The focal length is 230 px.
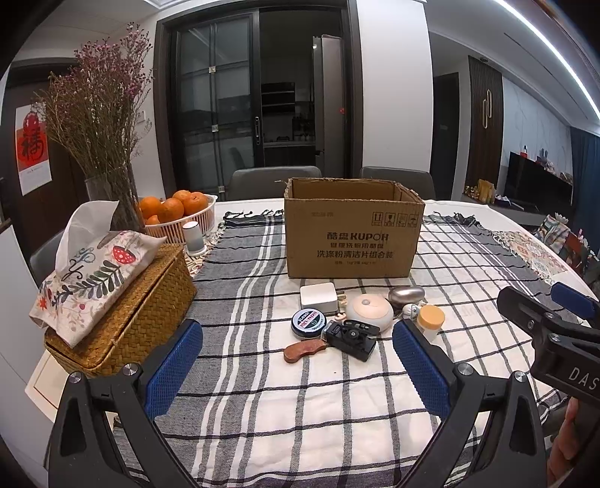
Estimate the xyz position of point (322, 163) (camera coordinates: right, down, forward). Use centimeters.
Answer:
(20.6, -74.8, 177.2)

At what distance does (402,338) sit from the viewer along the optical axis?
9.6 cm

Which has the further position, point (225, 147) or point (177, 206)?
point (225, 147)

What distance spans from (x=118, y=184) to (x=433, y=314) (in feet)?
1.942

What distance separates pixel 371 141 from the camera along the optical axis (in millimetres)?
1459

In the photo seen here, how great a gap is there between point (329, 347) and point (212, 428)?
0.181m

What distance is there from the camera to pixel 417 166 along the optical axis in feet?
5.053

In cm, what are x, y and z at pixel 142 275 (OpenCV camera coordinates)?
(-22.2, 2.9, 27.6)

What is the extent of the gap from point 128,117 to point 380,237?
54.7 cm

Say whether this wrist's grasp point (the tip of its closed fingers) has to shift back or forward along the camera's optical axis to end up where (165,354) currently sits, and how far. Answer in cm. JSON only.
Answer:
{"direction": "back", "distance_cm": 5.6}

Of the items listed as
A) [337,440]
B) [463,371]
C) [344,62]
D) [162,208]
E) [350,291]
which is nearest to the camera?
[463,371]

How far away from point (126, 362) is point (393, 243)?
419mm

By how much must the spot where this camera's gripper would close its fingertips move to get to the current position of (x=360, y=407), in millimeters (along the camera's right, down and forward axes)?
(70, 133, 76)

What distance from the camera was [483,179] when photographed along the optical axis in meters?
2.205

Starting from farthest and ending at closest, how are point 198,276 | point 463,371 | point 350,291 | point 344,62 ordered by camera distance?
1. point 344,62
2. point 198,276
3. point 350,291
4. point 463,371

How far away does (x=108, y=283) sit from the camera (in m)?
0.210

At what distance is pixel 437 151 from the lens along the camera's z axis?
8.611 ft

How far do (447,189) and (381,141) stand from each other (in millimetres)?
1986

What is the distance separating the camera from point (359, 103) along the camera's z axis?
1.317 m

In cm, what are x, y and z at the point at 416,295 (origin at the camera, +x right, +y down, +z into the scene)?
(18.2, 6.2, 31.6)

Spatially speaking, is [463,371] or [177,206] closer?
[463,371]

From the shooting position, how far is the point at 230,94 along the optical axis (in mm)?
1354

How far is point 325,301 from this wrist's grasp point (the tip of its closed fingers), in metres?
0.205

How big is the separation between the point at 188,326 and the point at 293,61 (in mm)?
3324

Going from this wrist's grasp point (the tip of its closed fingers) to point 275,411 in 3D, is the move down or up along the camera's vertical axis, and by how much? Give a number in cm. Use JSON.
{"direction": "down", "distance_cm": 13.4}

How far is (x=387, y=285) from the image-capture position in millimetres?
388

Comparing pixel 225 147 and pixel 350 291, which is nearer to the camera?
pixel 350 291
